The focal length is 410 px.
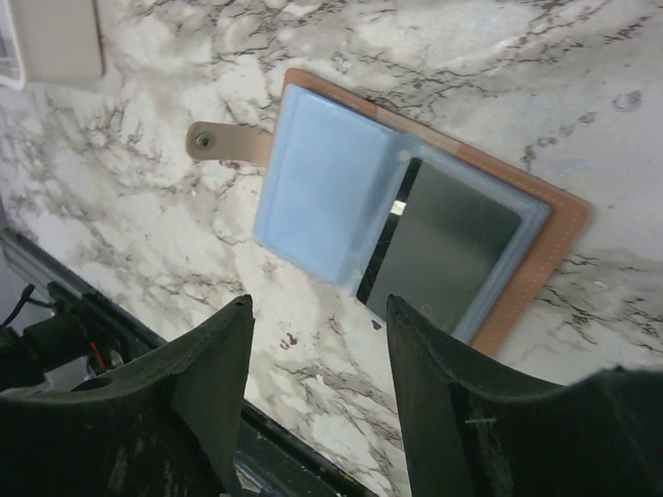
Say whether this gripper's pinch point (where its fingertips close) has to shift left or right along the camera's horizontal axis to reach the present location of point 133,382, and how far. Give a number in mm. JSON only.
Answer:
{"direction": "left", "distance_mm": 31}

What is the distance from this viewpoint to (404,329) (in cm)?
10.7

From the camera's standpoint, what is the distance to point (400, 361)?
4.39 inches

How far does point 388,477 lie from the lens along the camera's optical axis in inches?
10.78

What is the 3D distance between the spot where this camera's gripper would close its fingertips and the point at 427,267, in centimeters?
6.4

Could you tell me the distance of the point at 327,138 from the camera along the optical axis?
203mm

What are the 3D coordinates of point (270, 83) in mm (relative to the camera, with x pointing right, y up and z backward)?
(-36, 95, -229)

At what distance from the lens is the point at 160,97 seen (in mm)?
295

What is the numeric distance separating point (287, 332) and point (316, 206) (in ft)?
0.365

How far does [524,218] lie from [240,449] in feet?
1.155

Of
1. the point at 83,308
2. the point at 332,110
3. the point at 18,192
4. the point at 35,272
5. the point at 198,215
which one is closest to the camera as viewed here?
the point at 332,110

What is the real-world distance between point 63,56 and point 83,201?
164 mm

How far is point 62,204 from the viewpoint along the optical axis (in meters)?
0.471

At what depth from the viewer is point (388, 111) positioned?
192 millimetres

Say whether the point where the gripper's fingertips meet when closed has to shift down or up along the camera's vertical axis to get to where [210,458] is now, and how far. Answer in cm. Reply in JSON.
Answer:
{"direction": "down", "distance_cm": 3.0}

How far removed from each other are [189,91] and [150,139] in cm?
6.8

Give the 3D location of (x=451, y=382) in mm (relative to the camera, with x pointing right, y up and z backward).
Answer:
(20, -23, -70)

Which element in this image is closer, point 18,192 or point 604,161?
point 604,161

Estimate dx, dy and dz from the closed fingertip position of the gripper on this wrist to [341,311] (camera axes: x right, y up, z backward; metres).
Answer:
(0.010, -0.018, -0.103)

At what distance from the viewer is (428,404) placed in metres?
0.080

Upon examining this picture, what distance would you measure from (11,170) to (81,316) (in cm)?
22.3

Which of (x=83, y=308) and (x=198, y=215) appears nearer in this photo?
(x=198, y=215)

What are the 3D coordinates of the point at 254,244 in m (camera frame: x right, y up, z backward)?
(-0.056, 0.005, -0.283)

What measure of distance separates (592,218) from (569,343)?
56 millimetres

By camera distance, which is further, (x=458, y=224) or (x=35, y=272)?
(x=35, y=272)

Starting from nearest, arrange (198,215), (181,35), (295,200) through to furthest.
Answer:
(295,200) → (181,35) → (198,215)

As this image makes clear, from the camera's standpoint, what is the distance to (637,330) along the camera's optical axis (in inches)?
6.22
